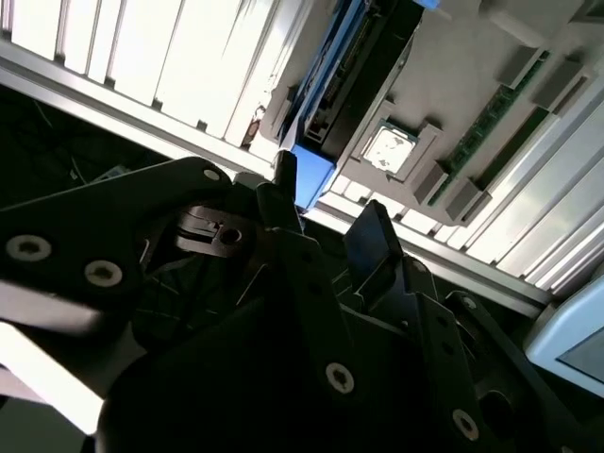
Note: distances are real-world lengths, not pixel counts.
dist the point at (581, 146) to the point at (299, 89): 25.0 cm
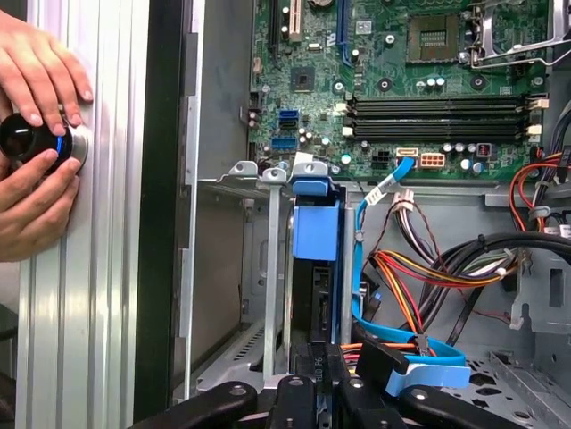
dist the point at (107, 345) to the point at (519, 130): 44.3 cm
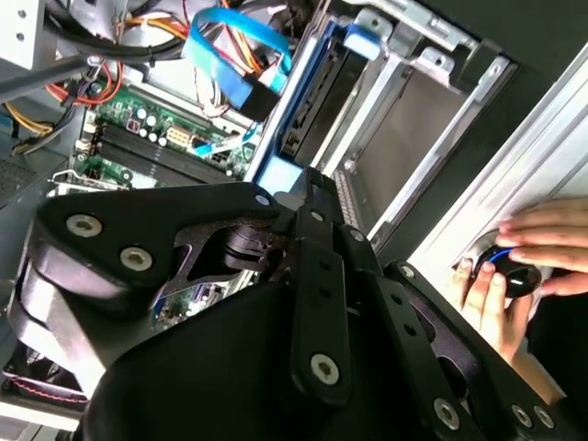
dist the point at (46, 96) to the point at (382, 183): 31.1 cm
